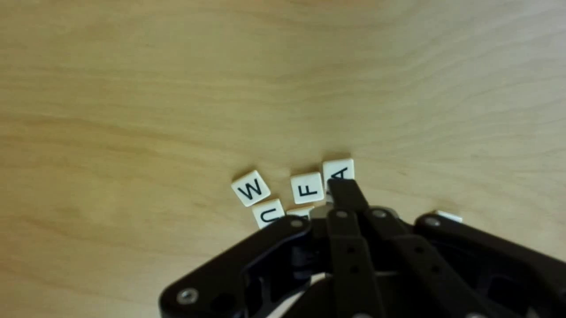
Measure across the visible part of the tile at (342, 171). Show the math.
Physical span ≈ 1.9 cm
Edge pixels: (323, 175), (354, 170)
Apparent span = √((354 - 323)² + (175 - 170)²) = 31 px
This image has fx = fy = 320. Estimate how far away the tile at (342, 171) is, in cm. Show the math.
Depth = focal length · physical span / apparent span = 320 · 1.9 / 31 = 19.6 cm
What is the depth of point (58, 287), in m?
0.233
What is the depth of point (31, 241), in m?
0.217
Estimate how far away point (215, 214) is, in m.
0.211
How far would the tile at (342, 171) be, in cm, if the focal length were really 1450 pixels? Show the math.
Depth = focal length · physical span / apparent span = 1450 · 1.9 / 31 = 88.9 cm
